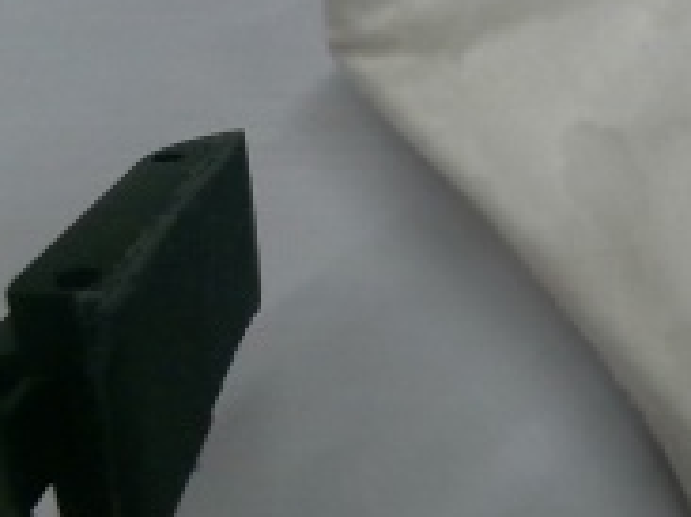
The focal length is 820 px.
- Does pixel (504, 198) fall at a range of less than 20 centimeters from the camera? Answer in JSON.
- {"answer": true}
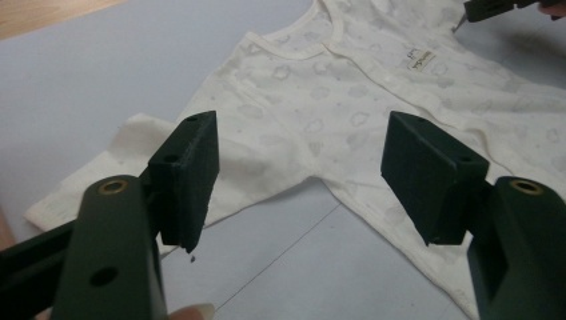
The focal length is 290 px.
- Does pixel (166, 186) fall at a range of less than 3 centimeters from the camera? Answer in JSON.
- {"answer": false}
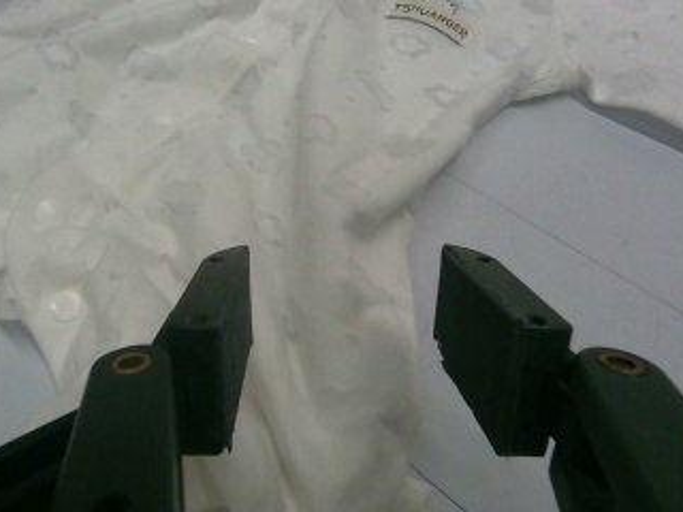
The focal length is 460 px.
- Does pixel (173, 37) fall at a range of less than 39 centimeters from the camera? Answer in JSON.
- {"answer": true}
